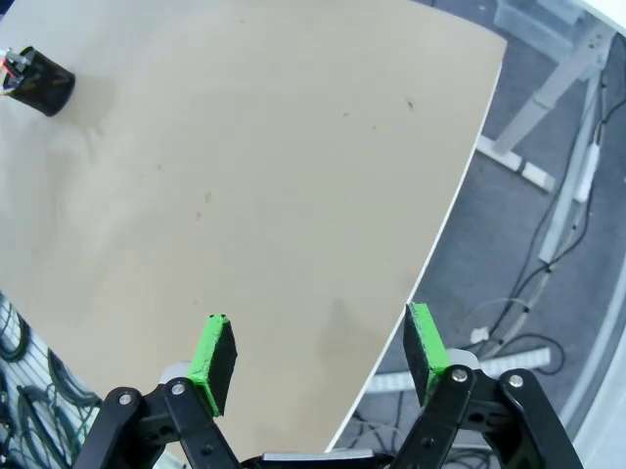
i need the depth for the holder @ (39,82)
No need to be exact. -> ~14 in
Check whether the spot at pixel (226,308) lies at a greater depth than the spot at pixel (584,396). -> no
Compute the depth of the spot at pixel (106,76) in camera coordinates. No need to be exact. -> ~16 in
Would you say the spot at pixel (81,144) is behind the spot at pixel (380,174), depth-wise, from the camera's view? -> yes
The spot at pixel (202,25) — depth? No need to be exact. -> ~15 in
